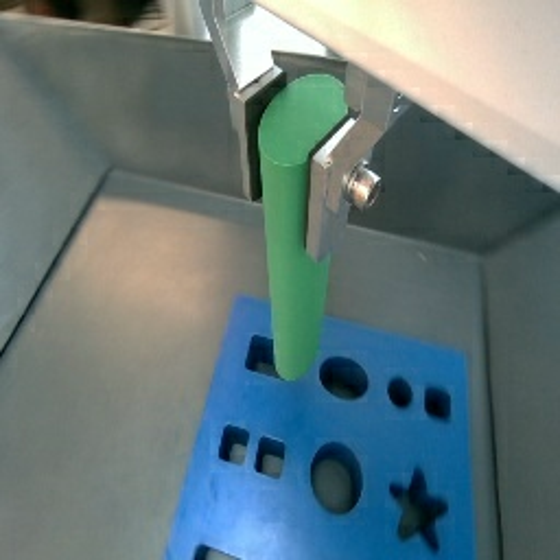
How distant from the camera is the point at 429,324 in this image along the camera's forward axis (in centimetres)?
39.1

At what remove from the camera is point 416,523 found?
26.7 centimetres

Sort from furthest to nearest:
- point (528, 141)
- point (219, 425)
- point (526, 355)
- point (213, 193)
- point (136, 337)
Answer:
point (213, 193), point (136, 337), point (526, 355), point (219, 425), point (528, 141)

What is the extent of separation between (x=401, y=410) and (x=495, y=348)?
0.144 metres

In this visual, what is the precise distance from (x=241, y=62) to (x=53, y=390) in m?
0.374

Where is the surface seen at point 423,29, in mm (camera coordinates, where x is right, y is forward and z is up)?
(29, 66, 37)

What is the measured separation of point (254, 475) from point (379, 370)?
0.133 meters

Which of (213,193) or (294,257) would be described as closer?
(294,257)

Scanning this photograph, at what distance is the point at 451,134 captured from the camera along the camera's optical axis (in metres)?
0.370

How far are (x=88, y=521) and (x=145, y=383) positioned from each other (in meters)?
0.107

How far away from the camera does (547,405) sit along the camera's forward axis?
0.999 ft

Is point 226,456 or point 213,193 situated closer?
point 226,456

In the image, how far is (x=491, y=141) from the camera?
6.6 centimetres

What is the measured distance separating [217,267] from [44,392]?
218 mm

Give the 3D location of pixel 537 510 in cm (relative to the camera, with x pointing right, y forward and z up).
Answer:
(22.0, 28.3, -14.5)

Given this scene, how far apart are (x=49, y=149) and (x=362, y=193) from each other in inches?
19.23

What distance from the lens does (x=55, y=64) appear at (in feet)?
1.378

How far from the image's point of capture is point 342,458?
1.028 ft

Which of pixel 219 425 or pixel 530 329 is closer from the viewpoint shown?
pixel 219 425

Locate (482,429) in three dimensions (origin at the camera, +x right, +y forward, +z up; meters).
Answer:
(0.210, 0.340, -0.113)

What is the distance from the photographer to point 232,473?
11.20 inches

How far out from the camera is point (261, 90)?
4.89 inches

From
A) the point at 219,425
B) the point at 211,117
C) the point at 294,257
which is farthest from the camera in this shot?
the point at 211,117
